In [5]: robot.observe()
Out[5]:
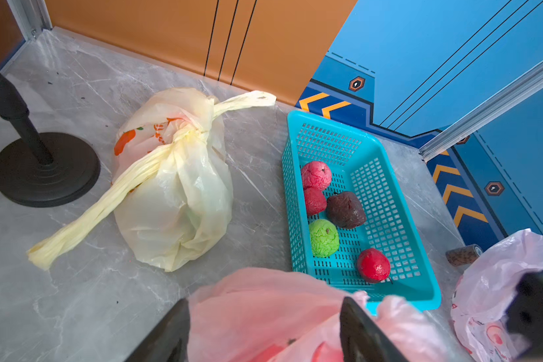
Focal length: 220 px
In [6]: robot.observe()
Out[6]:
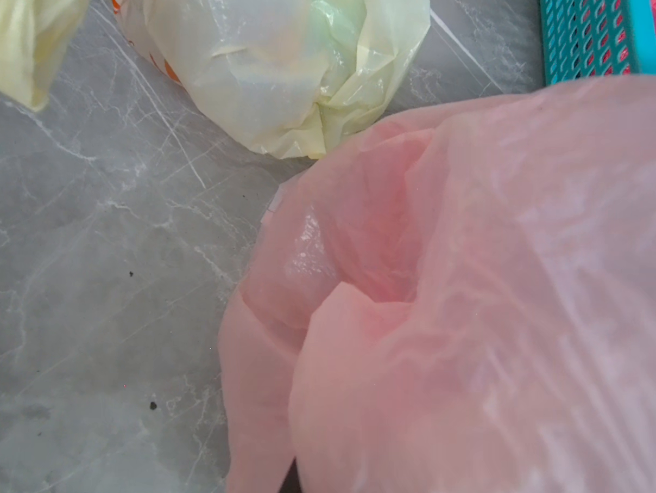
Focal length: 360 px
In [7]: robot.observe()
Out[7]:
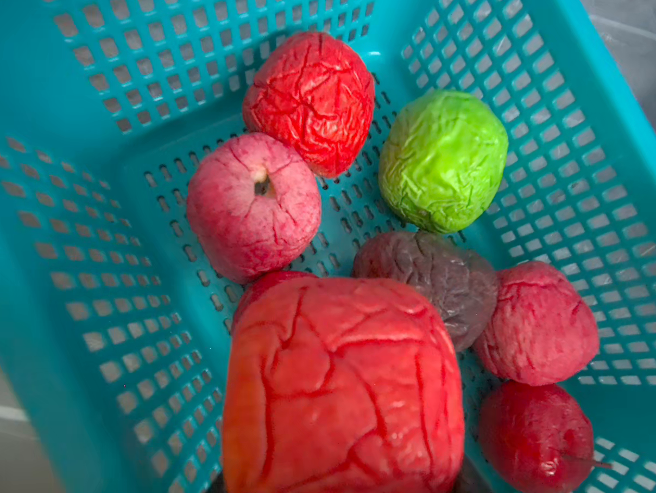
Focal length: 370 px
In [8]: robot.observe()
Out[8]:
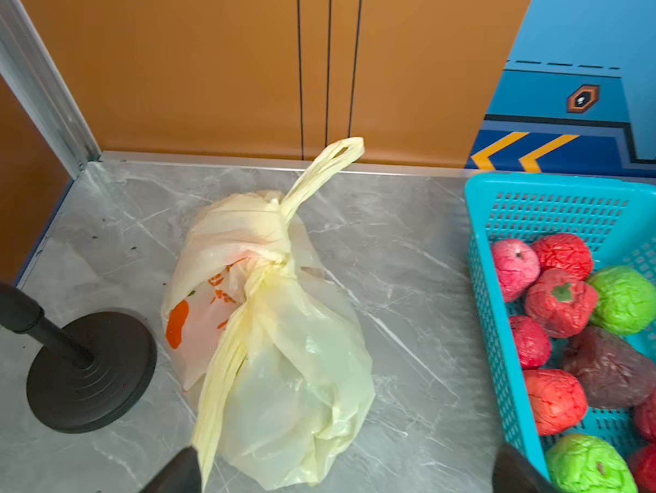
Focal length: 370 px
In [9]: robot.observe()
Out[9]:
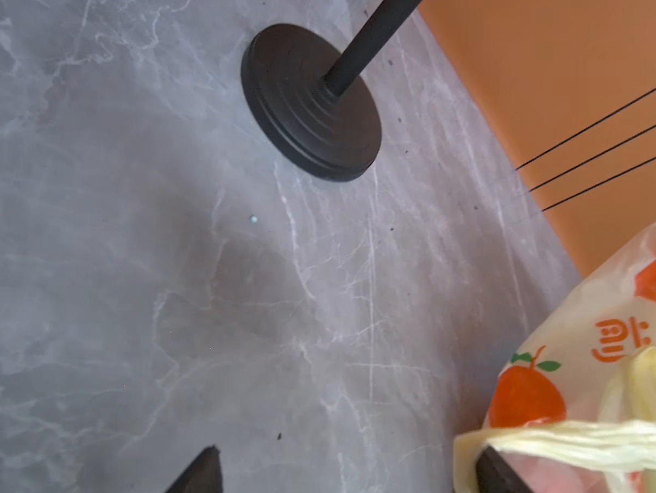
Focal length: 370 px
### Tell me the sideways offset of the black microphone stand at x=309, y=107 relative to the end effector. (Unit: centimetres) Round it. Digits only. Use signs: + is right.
-3

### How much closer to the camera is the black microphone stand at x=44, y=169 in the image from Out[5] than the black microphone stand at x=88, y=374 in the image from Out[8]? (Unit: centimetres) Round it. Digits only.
5

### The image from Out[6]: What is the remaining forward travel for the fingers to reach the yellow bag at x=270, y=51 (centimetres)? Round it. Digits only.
13

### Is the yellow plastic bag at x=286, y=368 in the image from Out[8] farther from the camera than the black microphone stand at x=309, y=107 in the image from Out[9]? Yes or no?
Yes

